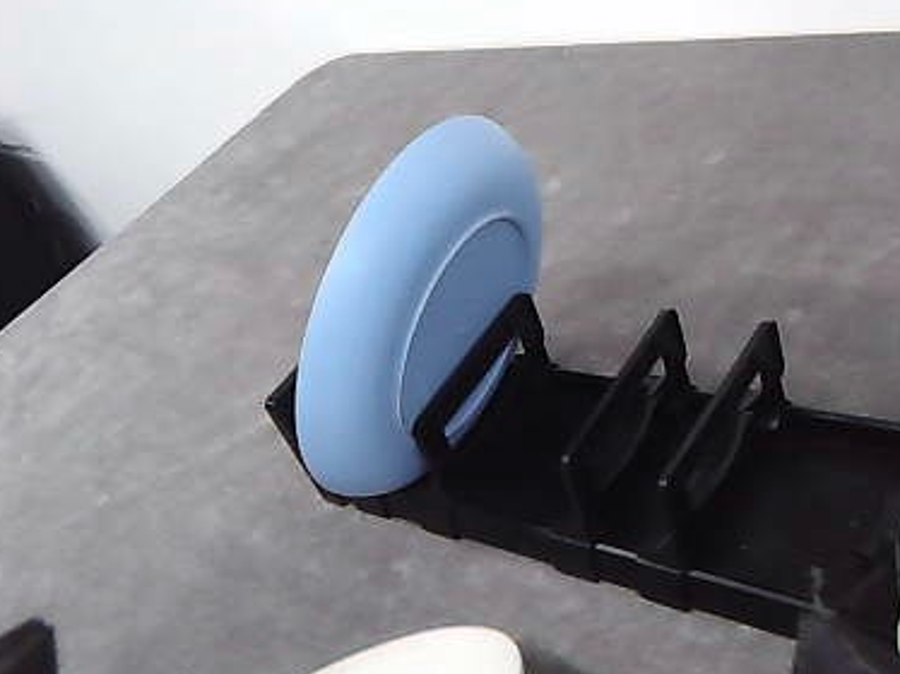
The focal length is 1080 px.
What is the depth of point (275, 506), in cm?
63.8
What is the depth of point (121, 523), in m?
0.681
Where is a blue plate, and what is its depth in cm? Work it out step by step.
Pixel: (419, 306)
Opposite edges: (308, 473), (514, 142)
Size in the image = sqrt((514 - 308)**2 + (473 - 142)**2) = 390 px
Actual size ~ 18.5 cm
Depth = focal length * actual size / size in the image = 1080 * 18.5 / 390 = 51.2 cm
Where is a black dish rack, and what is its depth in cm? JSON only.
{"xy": [672, 504], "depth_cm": 44.8}
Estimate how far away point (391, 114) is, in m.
0.979
